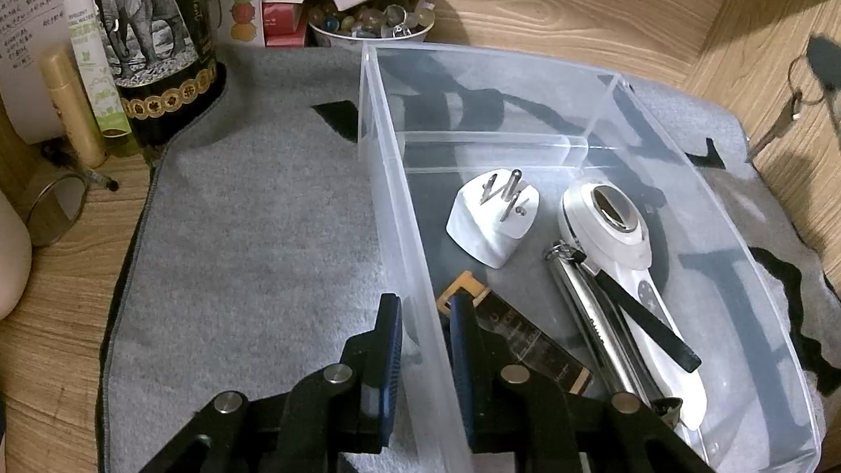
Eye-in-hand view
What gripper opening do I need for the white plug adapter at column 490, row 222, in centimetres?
3.6 cm

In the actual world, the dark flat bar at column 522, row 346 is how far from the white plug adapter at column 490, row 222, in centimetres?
5.5 cm

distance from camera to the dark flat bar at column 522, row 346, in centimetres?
13.9 cm

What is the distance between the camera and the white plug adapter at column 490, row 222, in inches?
6.2 in

